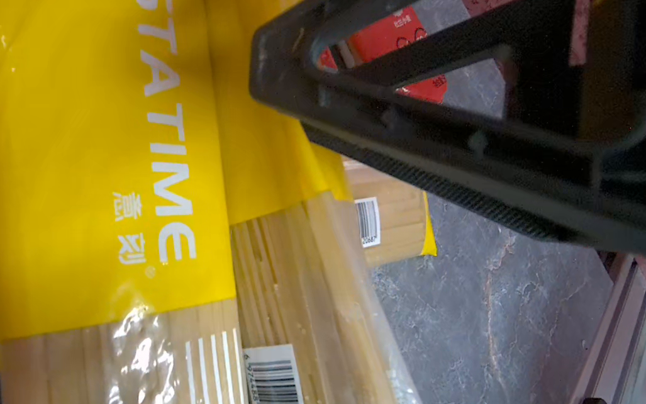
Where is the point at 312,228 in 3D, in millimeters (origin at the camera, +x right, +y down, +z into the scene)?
(-5, 8, 147)

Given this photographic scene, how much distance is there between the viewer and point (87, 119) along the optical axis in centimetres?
12.2

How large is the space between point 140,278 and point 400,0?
0.322 feet

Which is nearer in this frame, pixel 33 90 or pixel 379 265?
pixel 33 90

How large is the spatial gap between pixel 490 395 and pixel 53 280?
29.1 cm

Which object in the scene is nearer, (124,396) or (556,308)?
(124,396)

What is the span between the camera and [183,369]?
0.432 feet

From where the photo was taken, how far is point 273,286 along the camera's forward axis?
0.152 metres

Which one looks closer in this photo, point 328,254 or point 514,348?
point 328,254

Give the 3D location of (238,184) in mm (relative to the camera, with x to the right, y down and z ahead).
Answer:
(-32, -6, 158)

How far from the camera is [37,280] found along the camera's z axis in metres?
0.107

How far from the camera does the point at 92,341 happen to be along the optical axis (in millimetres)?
112

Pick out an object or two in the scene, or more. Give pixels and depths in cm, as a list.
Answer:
- PASTATIME pack (95, 109): 12.4 cm
- barcode (281, 401): 15.2 cm

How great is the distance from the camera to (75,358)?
109 mm

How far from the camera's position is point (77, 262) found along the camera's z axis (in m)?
0.113

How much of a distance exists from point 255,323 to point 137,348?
4.7 cm

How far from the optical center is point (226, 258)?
15.4 cm

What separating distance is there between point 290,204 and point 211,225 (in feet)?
0.097
